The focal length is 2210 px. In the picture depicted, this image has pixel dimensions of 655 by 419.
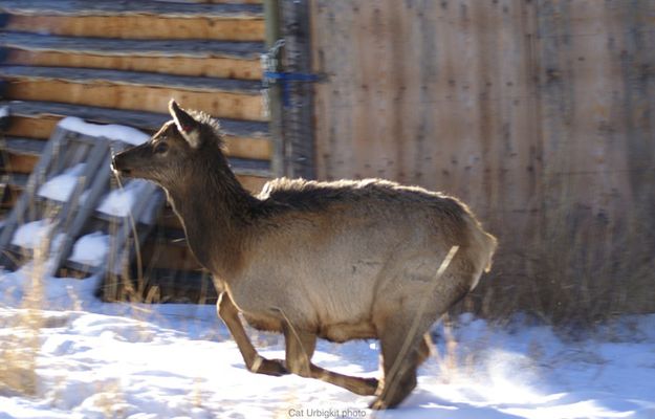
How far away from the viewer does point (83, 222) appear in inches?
801

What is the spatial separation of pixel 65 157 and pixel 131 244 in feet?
5.85

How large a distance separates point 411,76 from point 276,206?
5.04 meters

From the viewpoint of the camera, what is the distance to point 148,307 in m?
18.7

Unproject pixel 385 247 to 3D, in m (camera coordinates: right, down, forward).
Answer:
(0.34, 0.23, 13.05)

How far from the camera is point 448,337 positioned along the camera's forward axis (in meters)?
16.8

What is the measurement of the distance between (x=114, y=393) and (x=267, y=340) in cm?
470

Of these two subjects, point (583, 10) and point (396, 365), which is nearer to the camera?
point (396, 365)

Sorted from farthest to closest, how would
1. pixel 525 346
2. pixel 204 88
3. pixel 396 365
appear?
pixel 204 88 > pixel 525 346 > pixel 396 365

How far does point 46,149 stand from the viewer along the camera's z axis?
21562 mm

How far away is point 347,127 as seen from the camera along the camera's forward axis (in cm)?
1862

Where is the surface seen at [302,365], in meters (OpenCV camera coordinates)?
(-0.15, 0.94, 13.35)

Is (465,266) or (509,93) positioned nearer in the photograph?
(465,266)

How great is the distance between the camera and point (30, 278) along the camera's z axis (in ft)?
57.7

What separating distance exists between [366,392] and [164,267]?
319 inches

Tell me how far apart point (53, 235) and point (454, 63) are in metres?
4.33

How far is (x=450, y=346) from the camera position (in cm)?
1487

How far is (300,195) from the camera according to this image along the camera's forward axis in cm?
1376

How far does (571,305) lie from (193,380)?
4770 millimetres

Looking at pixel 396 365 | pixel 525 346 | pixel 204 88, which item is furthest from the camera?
pixel 204 88

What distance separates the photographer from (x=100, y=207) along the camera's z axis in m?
20.5

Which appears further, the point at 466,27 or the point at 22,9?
the point at 22,9

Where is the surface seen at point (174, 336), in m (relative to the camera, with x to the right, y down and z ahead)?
(-1.17, 0.97, 16.87)
